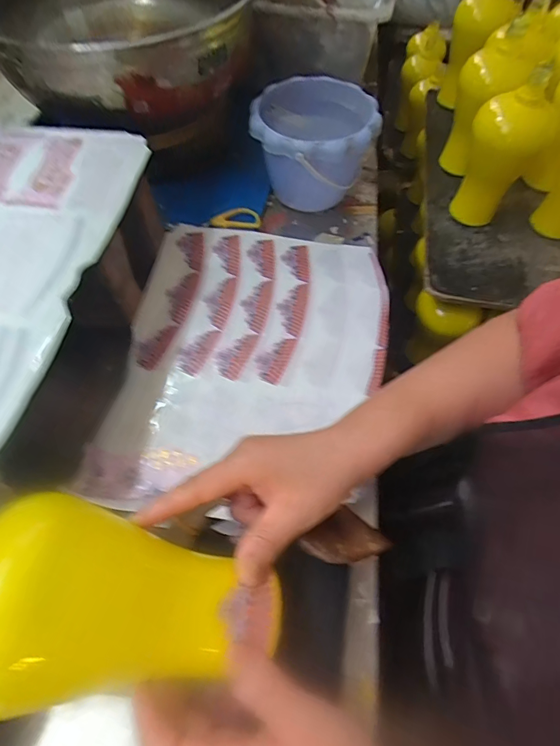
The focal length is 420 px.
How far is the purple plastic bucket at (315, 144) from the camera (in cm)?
55.3
